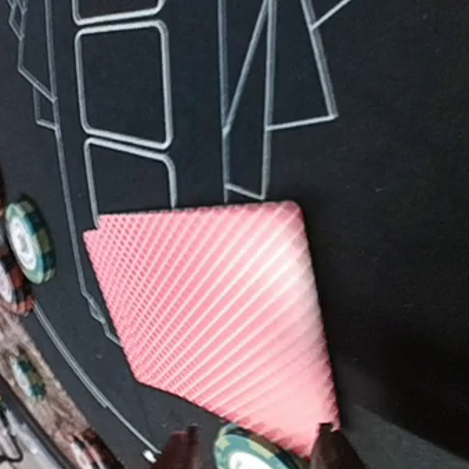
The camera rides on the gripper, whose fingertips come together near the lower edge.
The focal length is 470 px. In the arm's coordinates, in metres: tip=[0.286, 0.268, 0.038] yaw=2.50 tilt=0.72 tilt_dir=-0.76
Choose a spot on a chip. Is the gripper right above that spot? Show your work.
Chip: pixel (26, 231)
Spot straight below the gripper: (316, 400)
Gap right in the picture: about -0.150 m
Gap up in the picture: about 0.004 m
Picture right, in the arm's axes = (cos(yaw), sin(yaw)) = (cos(2.50), sin(2.50)) = (-0.801, 0.598)
Picture up, in the arm's axes = (-sin(yaw), cos(yaw)) = (-0.598, -0.801)
Move = gap right * picture right + gap up * picture up = -0.150 * (-0.801, 0.598) + 0.004 * (-0.598, -0.801) = (0.118, -0.093) m
New position = tip + move = (0.286, 0.268) + (0.118, -0.093) = (0.404, 0.175) m
Length of the move = sqrt(0.118^2 + (-0.093)^2) = 0.150 m
Lined up (within 0.02 m)? 0.150 >= 0.02, so no
